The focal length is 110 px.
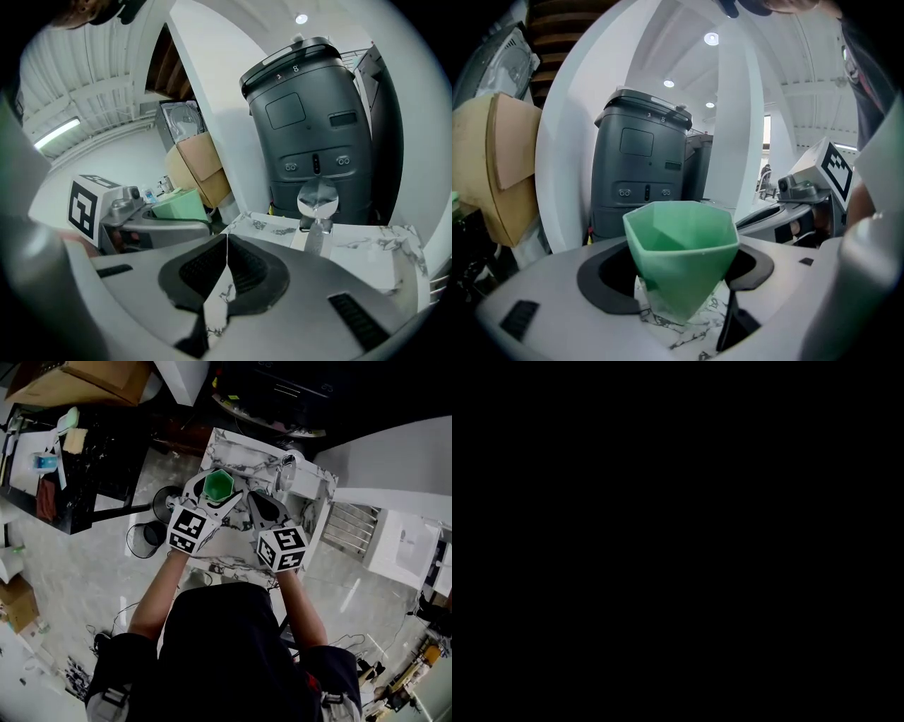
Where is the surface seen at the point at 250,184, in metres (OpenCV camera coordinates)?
(0.160, 0.024, 0.724)

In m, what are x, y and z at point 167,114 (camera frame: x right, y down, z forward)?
(-0.767, -0.859, 1.146)

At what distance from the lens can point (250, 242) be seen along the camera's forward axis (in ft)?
0.285

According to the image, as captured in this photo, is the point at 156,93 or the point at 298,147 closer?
the point at 298,147

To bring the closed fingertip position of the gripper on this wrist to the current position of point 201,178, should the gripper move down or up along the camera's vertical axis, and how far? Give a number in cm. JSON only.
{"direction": "up", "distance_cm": 6.9}

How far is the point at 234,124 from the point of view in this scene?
2.088ft

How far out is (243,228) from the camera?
0.295 m

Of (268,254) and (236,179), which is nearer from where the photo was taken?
(268,254)

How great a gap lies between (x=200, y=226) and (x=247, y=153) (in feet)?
2.175

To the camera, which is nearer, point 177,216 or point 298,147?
point 177,216

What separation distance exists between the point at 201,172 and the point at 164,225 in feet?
1.726

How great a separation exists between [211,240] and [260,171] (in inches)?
30.14

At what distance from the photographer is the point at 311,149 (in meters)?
0.365

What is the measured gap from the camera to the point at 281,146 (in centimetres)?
45.1

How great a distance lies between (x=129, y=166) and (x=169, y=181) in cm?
242.0

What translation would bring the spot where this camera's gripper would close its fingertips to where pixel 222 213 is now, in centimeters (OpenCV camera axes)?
(-4.7, 29.8, 102.0)

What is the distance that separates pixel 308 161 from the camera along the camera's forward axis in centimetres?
39.2

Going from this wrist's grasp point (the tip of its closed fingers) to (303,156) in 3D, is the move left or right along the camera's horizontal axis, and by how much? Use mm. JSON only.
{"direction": "right", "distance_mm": 336}

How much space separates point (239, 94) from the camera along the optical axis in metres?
0.688

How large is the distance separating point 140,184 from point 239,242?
330.0 cm

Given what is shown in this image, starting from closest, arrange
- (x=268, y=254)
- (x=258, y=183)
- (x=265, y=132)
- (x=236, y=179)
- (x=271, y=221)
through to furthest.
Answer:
(x=268, y=254) < (x=271, y=221) < (x=265, y=132) < (x=236, y=179) < (x=258, y=183)

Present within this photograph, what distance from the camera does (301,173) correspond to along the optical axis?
0.432 m

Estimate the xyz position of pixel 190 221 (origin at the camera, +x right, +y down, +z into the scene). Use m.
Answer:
(-0.040, 0.044, 0.108)

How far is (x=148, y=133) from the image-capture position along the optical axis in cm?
253.3

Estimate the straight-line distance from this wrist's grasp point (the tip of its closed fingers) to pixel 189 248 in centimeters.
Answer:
4.0

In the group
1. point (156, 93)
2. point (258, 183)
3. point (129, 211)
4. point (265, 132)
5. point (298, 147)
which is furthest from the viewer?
point (156, 93)

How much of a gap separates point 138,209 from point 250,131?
785 millimetres
